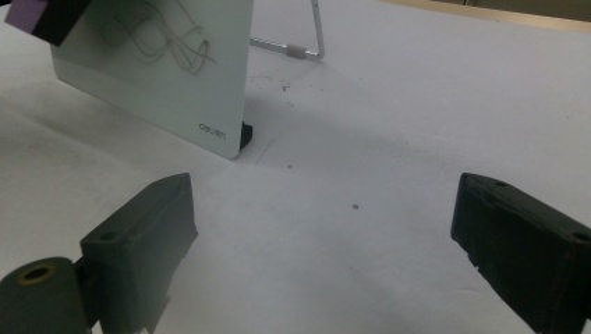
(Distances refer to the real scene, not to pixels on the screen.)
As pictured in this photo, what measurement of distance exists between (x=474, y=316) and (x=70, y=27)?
25.9 cm

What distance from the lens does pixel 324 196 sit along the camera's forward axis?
163 mm

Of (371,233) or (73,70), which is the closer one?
(371,233)

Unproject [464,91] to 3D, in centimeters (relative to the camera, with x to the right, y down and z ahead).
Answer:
(13.0, -5.8, 23.0)

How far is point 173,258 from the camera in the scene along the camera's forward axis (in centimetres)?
7.9

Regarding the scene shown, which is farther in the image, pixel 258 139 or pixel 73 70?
pixel 73 70

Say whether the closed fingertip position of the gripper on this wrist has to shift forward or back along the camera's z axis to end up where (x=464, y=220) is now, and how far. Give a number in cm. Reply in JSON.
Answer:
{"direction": "back", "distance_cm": 2.3}

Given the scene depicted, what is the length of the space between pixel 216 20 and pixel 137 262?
137mm

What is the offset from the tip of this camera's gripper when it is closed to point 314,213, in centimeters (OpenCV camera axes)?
(0.1, 1.8, 4.3)

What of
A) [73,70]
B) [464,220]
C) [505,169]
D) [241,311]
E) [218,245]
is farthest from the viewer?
[73,70]

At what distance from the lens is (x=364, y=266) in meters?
0.134

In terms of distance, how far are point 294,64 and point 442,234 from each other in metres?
0.190

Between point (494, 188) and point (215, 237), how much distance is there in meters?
0.118

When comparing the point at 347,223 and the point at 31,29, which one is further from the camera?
the point at 31,29

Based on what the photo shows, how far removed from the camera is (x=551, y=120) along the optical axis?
20.3 cm

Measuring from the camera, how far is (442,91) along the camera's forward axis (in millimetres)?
231

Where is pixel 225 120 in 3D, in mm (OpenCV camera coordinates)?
(-41, -27, 178)

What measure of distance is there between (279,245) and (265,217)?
18 mm

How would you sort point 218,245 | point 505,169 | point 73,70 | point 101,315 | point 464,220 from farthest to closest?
point 73,70
point 505,169
point 218,245
point 464,220
point 101,315

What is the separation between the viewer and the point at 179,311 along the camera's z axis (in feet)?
0.405

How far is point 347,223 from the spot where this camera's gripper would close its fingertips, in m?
0.047

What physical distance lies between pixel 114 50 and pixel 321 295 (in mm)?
211

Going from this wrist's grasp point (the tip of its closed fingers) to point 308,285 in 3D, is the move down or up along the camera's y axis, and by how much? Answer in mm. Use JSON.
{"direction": "down", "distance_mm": 45}

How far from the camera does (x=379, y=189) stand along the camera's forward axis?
16.5 cm

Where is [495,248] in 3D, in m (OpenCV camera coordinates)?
(0.053, 0.021, 0.079)

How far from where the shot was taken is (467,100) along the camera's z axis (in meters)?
0.221

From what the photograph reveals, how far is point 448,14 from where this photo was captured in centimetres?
33.9
